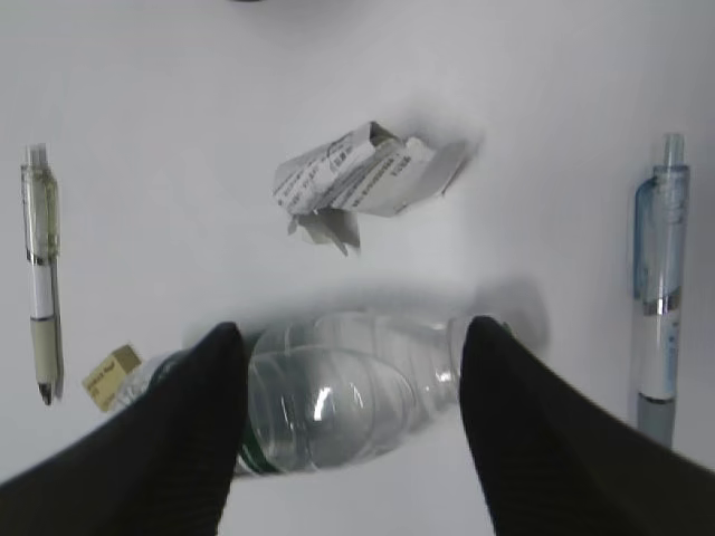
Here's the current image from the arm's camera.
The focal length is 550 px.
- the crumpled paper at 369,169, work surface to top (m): 0.046
